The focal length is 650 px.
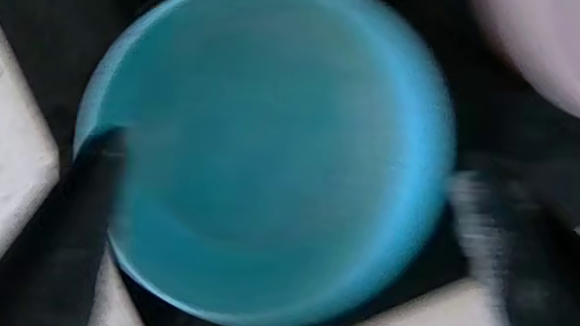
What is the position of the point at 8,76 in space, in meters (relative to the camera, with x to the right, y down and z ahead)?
(-0.108, -0.034, 0.242)

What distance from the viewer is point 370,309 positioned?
11.59 inches

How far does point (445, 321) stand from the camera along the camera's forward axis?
0.991 ft

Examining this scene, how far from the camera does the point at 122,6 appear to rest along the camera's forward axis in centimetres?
24.0

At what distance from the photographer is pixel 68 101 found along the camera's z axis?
0.247 m

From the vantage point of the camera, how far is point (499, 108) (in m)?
0.279

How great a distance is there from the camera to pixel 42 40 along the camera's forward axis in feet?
0.786

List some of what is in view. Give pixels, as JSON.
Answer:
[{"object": "teal bowl", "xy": [266, 145]}]

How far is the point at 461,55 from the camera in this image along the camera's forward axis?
0.881 feet

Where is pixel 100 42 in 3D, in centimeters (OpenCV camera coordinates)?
(-7.2, -4.6, 24.2)

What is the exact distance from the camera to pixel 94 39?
0.242m
